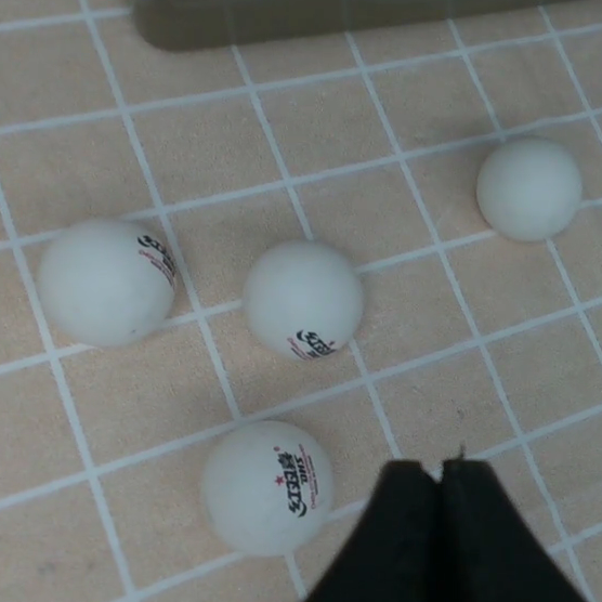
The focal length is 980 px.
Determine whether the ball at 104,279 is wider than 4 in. no
